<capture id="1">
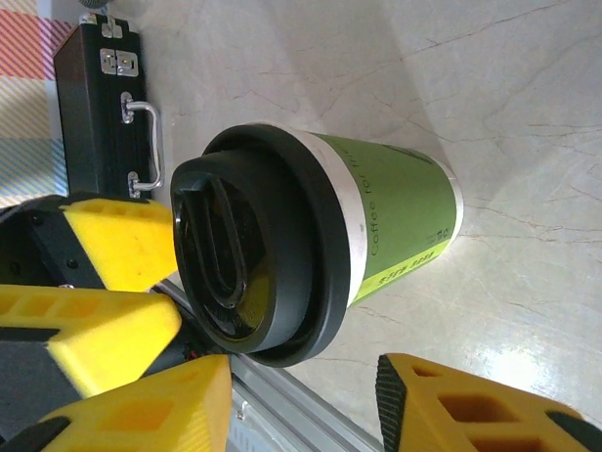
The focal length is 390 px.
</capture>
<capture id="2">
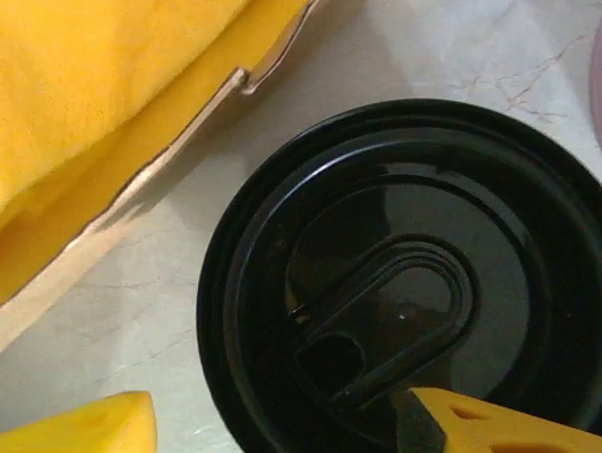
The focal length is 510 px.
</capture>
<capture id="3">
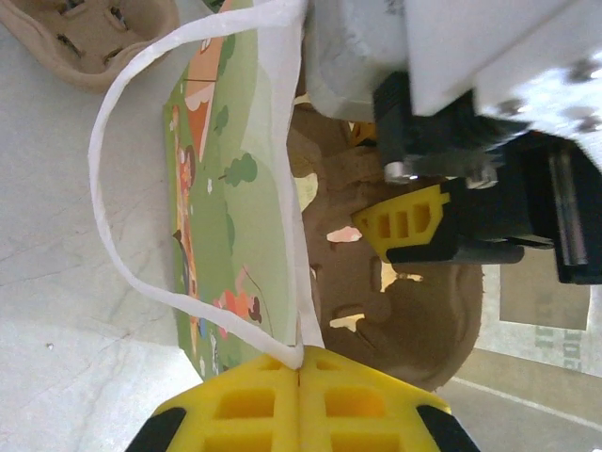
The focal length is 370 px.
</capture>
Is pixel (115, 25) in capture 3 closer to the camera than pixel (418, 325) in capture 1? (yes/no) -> No
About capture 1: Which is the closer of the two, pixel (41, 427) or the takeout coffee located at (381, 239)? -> pixel (41, 427)
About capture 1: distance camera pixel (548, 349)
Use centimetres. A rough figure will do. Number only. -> 18
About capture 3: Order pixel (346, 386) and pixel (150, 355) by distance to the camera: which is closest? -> pixel (346, 386)
